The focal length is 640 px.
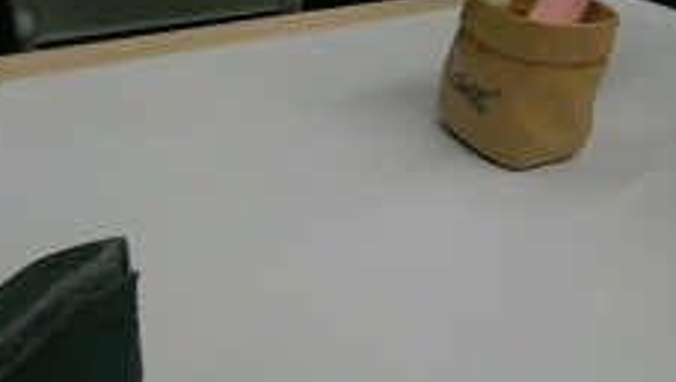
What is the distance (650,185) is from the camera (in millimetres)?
321

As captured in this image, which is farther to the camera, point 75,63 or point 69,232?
point 75,63

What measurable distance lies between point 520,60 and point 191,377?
7.84 inches

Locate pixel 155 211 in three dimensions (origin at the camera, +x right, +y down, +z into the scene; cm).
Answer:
(-7.4, 0.9, 27.3)

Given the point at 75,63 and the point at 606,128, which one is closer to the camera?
the point at 606,128

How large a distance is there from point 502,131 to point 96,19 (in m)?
1.59

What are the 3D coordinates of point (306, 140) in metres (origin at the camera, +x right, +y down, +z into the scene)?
(-0.015, -0.026, 0.335)

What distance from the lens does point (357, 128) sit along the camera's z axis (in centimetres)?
35.3

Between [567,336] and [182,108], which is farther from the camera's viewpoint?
[182,108]

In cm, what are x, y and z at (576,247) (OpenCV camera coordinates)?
(10.3, 2.4, 26.9)

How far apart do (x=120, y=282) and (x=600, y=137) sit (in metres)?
0.34

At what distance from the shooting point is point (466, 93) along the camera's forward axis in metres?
0.33

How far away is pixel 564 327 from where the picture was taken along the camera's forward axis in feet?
0.74

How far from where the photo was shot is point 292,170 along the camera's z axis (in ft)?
1.01

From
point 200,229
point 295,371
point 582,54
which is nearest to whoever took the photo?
point 295,371

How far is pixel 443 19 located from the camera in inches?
21.14

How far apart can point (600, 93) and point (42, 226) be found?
34.6cm

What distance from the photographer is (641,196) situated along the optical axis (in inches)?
12.22

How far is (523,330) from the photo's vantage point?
0.736 feet

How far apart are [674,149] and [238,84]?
25.9cm

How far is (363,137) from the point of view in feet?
1.13

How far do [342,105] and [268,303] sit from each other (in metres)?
0.17

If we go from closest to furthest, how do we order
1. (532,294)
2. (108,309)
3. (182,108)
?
(108,309) < (532,294) < (182,108)
